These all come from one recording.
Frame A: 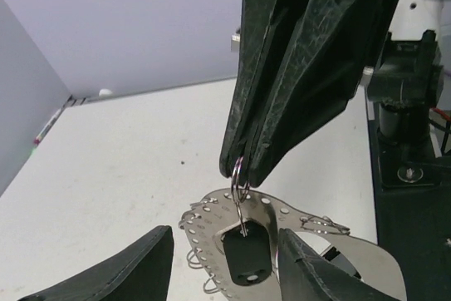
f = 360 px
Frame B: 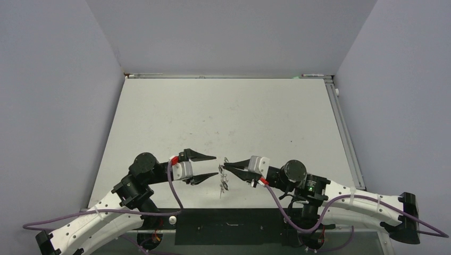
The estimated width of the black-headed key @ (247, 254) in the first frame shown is 2.0 cm.
